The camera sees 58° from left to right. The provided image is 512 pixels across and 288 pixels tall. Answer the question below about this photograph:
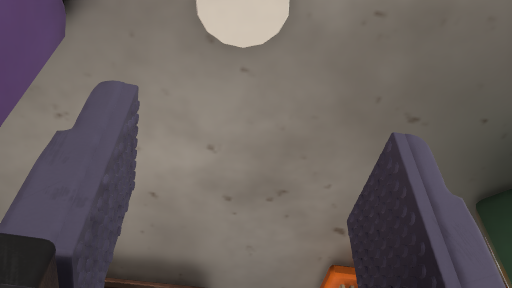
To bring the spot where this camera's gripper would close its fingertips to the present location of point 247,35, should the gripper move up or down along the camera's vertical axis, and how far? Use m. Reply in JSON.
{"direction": "up", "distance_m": 0.057}

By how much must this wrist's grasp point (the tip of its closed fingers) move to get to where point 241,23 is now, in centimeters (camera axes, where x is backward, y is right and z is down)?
(-8.6, -0.7, -6.2)

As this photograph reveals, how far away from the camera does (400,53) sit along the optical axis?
0.251m

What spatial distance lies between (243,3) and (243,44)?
0.021m

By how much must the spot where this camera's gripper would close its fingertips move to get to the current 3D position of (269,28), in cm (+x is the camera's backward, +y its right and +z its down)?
(-8.7, 0.7, -6.0)

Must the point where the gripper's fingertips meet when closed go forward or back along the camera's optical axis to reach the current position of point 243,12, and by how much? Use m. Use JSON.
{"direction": "forward", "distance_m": 0.082}

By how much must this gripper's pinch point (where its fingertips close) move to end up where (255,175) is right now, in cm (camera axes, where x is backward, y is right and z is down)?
(-18.0, 0.0, 1.7)

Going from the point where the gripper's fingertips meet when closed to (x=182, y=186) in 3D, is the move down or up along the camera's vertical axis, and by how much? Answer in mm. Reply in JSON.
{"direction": "down", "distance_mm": 25}

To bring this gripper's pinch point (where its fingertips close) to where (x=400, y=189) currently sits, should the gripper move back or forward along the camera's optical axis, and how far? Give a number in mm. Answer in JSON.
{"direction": "back", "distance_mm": 20}

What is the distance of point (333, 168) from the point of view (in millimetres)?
306

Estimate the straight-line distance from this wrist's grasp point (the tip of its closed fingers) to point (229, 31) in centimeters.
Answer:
10.7

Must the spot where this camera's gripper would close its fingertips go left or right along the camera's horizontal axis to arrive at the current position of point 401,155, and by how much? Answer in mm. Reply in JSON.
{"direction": "right", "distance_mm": 37}

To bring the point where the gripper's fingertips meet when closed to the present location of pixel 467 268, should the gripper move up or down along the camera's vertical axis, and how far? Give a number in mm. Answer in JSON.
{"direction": "down", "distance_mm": 20}

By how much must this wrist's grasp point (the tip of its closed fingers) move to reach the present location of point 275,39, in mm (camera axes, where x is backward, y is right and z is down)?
(-115, 11, -61)

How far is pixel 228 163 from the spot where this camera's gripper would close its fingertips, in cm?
17.5

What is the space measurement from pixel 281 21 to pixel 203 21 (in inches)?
1.45

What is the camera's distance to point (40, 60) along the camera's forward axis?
0.201 meters

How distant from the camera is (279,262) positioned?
37.4 cm

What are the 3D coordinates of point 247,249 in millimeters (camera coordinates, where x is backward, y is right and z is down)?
(-364, -7, 84)

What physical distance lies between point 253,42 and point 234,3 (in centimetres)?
2.1
